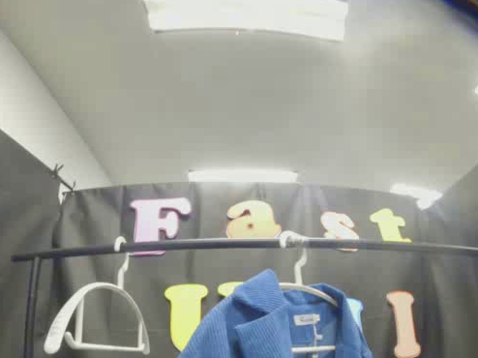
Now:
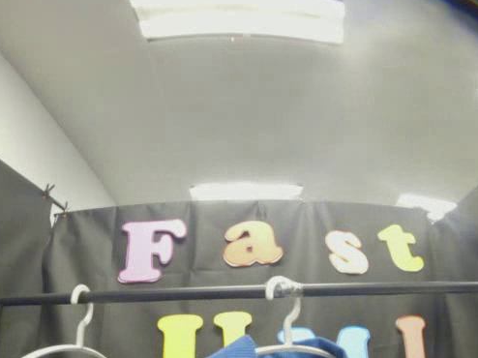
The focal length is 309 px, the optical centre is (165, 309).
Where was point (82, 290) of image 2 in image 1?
[121, 241]
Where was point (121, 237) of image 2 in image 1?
[129, 213]
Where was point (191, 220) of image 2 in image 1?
[195, 198]
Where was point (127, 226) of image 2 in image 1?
[134, 204]
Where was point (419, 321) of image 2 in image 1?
[408, 296]
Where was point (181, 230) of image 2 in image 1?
[186, 208]
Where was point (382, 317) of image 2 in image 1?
[374, 292]
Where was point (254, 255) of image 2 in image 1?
[255, 232]
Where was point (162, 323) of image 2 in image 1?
[169, 292]
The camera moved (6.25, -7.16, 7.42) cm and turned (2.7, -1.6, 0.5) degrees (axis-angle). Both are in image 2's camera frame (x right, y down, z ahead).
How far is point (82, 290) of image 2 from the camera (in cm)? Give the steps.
Same point in image 1: (121, 241)
Lens distortion: too large to triangulate
Estimated depth ≈ 43.3 cm
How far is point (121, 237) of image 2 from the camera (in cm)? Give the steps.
Same point in image 1: (129, 213)
Lens distortion: too large to triangulate
Estimated depth ≈ 133.1 cm
